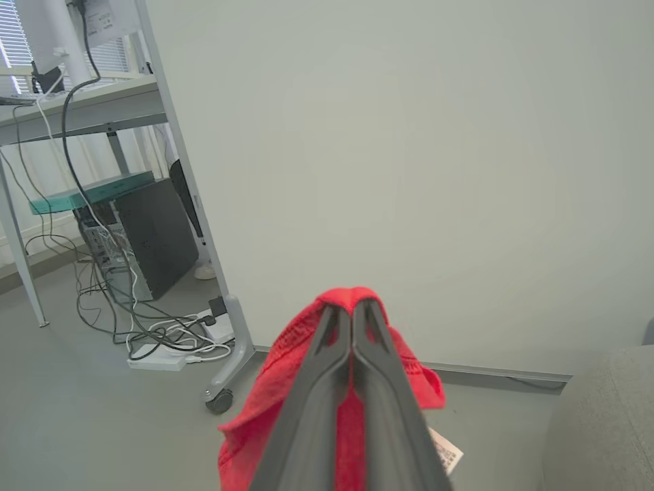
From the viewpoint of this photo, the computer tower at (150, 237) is 1555 millimeters away.
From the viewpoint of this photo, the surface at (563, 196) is 556 millimeters away.
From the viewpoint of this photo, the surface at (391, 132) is 615 millimeters away.
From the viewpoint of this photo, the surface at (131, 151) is 2810 millimeters away.
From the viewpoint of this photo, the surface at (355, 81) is 604 millimeters away.
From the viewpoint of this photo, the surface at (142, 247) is 1485 millimeters away.
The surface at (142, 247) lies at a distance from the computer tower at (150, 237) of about 82 millimeters.
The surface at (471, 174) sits 594 millimeters from the camera.
